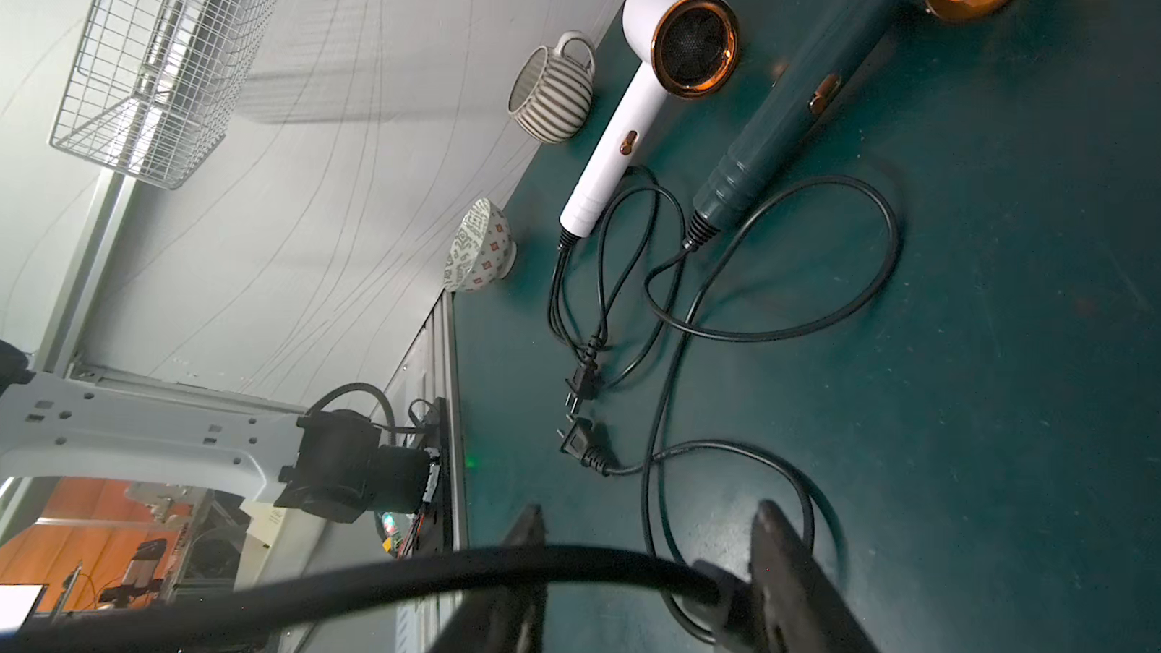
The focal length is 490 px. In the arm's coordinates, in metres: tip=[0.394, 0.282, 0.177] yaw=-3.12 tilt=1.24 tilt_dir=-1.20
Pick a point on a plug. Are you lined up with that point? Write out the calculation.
Plug: at (725, 599)
Where the gripper would land if it went straight down: (946, 589)
Gap right in the picture: about 0.008 m (measured in the arm's xy plane; from this camera angle, the point appears left of the landing spot)
Gap up in the picture: about -0.010 m
Picture right, in the arm's axes = (cos(yaw), sin(yaw)) = (cos(-3.12), sin(-3.12)) = (-1.000, -0.022)
Picture up, in the arm's axes = (-sin(yaw), cos(yaw)) = (0.022, -1.000)
Move = gap right * picture right + gap up * picture up = 0.008 * (-1.000, -0.022) + (-0.010) * (0.022, -1.000) = (-0.008, 0.010) m
Goal = tip + move = (0.394, 0.282) + (-0.008, 0.010) = (0.386, 0.292) m
Length of the move = sqrt((-0.008)^2 + 0.010^2) = 0.013 m
Lined up (within 0.02 m)? 0.013 < 0.02, so yes
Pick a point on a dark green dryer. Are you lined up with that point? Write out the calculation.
Dark green dryer: at (831, 81)
Where the gripper would land if it went straight down: (946, 589)
Gap right in the picture: about 0.029 m (measured in the arm's xy plane; from this camera angle, the point appears left of the landing spot)
Gap up in the picture: about 0.234 m
Picture right, in the arm's axes = (cos(yaw), sin(yaw)) = (cos(-3.12), sin(-3.12)) = (-1.000, -0.022)
Picture up, in the arm's axes = (-sin(yaw), cos(yaw)) = (0.022, -1.000)
Move = gap right * picture right + gap up * picture up = 0.029 * (-1.000, -0.022) + 0.234 * (0.022, -1.000) = (-0.024, -0.235) m
Goal = tip + move = (0.394, 0.282) + (-0.024, -0.235) = (0.370, 0.047) m
Length of the move = sqrt((-0.024)^2 + (-0.235)^2) = 0.236 m
Lined up (within 0.02 m)? 0.236 >= 0.02, so no
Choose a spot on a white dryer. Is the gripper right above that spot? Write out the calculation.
White dryer: at (650, 81)
Where the gripper would land if it went straight down: (946, 589)
Gap right in the picture: about -0.108 m
Gap up in the picture: about 0.359 m
Picture right, in the arm's axes = (cos(yaw), sin(yaw)) = (cos(-3.12), sin(-3.12)) = (-1.000, -0.022)
Picture up, in the arm's axes = (-sin(yaw), cos(yaw)) = (0.022, -1.000)
Move = gap right * picture right + gap up * picture up = -0.108 * (-1.000, -0.022) + 0.359 * (0.022, -1.000) = (0.116, -0.357) m
Goal = tip + move = (0.394, 0.282) + (0.116, -0.357) = (0.510, -0.075) m
Length of the move = sqrt(0.116^2 + (-0.357)^2) = 0.375 m
Lined up (within 0.02 m)? 0.375 >= 0.02, so no
